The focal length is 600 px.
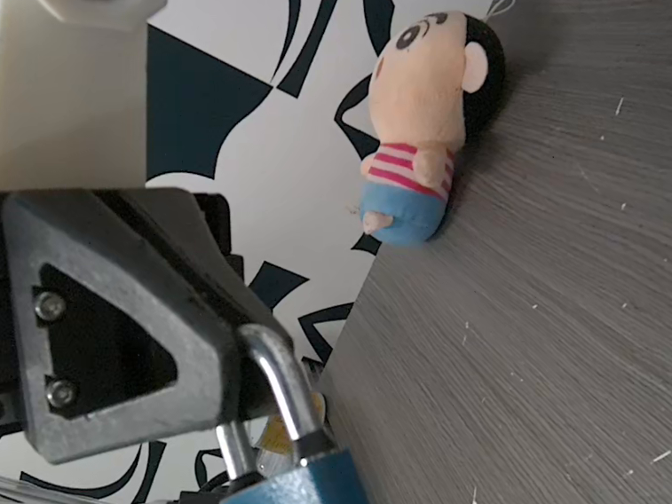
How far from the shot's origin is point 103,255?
0.415 ft

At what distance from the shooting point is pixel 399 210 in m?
0.516

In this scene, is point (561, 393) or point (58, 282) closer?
point (58, 282)

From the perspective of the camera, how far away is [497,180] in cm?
49.0

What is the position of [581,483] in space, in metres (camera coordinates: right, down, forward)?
(0.126, 0.113, 0.305)

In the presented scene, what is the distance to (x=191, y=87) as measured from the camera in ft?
2.101

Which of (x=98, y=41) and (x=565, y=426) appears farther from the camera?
(x=565, y=426)

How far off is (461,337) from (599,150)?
14.7 cm

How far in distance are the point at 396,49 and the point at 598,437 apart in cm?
32.9

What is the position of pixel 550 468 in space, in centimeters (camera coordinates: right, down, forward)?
(11.8, 11.4, 32.6)

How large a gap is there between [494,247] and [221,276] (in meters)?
0.359

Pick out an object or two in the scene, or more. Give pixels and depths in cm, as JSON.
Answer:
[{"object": "shackle", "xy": [280, 381], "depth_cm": 10.3}]

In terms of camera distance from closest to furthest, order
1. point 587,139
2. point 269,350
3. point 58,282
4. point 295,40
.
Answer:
point 269,350 → point 58,282 → point 587,139 → point 295,40

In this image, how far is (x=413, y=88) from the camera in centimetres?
50.1

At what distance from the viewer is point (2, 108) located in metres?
0.156

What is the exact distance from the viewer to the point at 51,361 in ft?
0.456

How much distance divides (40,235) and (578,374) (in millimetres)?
293

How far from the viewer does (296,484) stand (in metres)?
0.090
